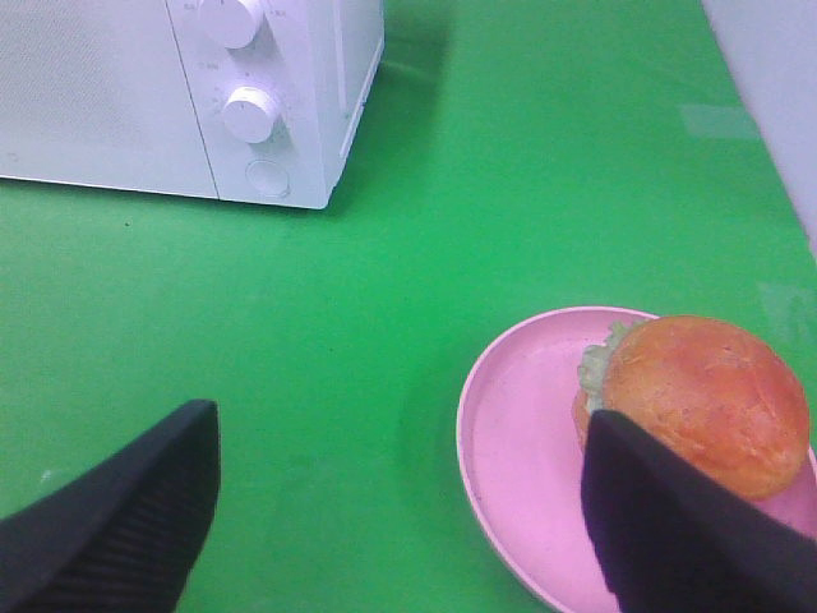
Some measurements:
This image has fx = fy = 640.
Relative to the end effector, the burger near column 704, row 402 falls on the right.
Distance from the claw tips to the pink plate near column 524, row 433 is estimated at 29.9 centimeters.
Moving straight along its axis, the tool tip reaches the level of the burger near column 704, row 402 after 17.5 centimeters.
